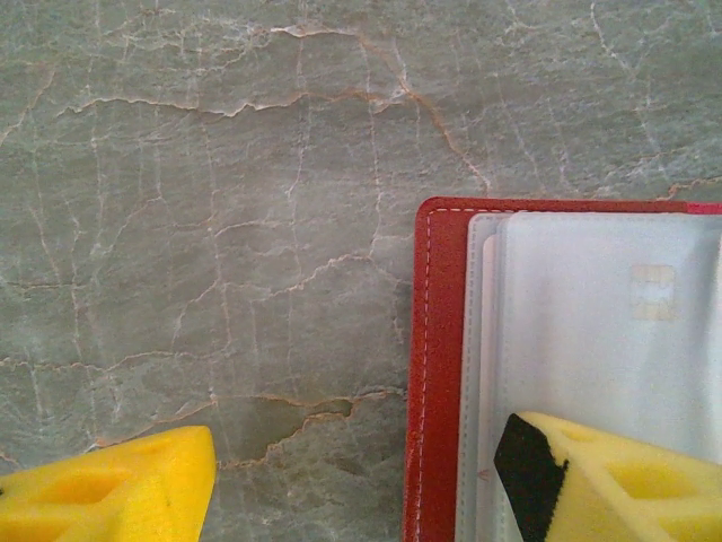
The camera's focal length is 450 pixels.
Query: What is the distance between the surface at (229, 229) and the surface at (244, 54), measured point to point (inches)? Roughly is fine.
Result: ~2 inches.
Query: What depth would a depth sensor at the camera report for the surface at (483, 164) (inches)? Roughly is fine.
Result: ~4 inches.
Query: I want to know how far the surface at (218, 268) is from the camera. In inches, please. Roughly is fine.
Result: ~5 inches.
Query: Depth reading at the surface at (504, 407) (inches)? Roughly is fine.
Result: ~4 inches.
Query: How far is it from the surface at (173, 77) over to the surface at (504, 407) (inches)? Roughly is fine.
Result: ~5 inches.
